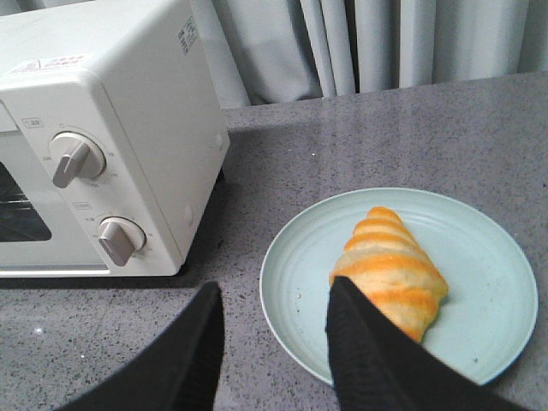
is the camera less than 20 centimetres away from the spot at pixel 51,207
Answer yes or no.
no
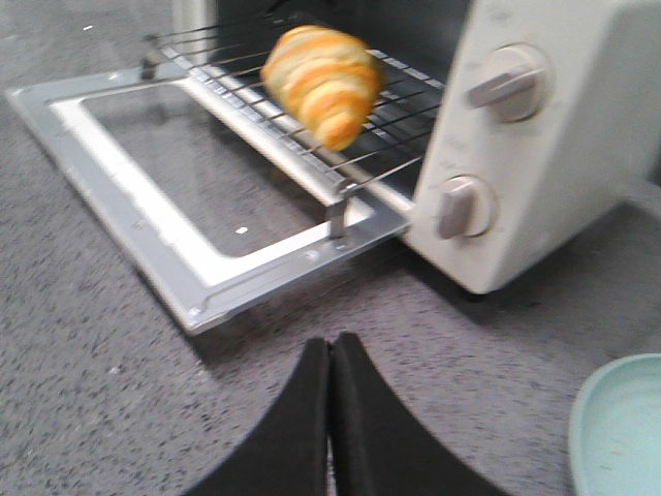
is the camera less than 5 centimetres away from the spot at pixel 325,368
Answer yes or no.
no
